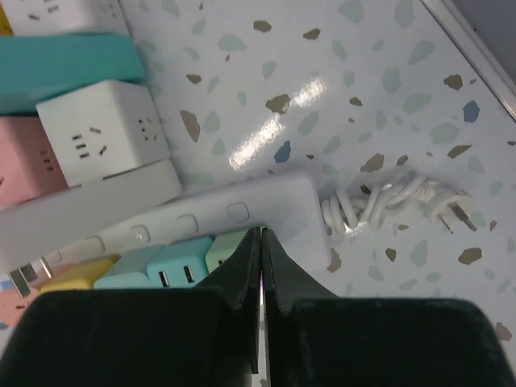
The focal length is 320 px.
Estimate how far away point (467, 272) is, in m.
0.267
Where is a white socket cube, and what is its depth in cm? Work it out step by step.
Pixel: (106, 130)
Edge pixels: (52, 147), (156, 112)
Size in the image = sqrt((156 - 52)^2 + (147 - 112)^2) = 110 px
Real size: about 7.5 cm
Depth = focal length * real size / size in the image = 320 * 7.5 / 110 = 21.8 cm
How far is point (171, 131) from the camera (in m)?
0.260
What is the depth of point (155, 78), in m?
0.251
